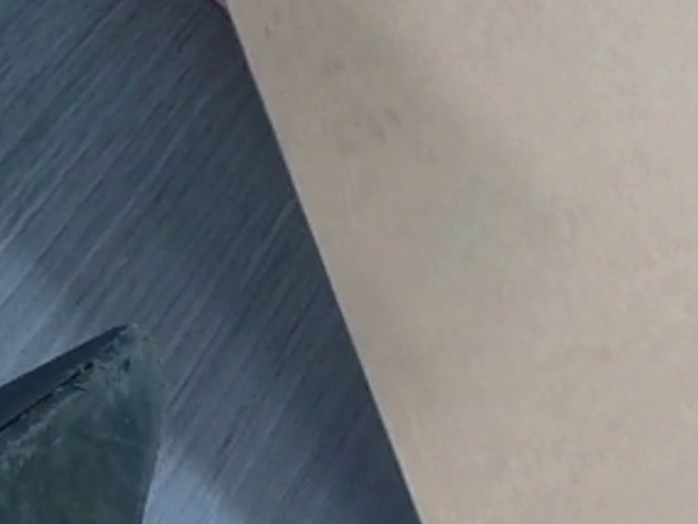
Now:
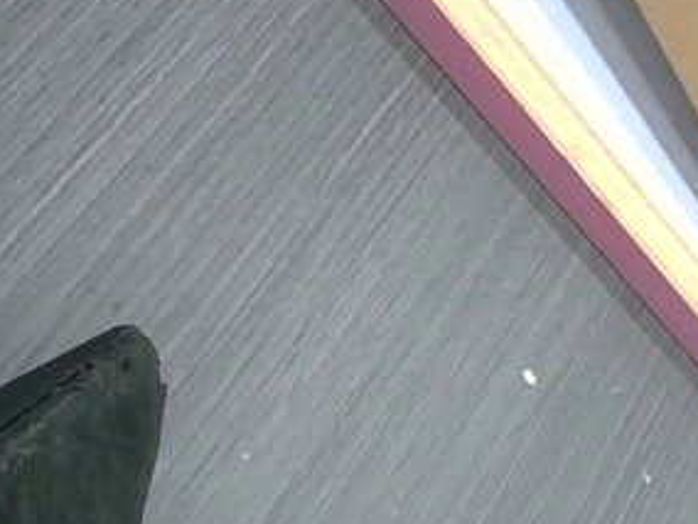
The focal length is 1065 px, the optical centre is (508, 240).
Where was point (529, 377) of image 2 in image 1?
hidden
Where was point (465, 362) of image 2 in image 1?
hidden
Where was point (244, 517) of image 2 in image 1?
out of view
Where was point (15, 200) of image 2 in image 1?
out of view
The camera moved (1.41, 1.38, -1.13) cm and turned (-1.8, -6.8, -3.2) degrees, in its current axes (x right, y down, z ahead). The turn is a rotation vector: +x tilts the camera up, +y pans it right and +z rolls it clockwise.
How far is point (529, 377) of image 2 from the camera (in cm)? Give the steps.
In image 1: hidden, so can't triangulate
Estimated depth ~ 33.7 cm
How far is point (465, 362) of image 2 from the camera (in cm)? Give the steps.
In image 1: hidden, so can't triangulate
Estimated depth ~ 32.3 cm
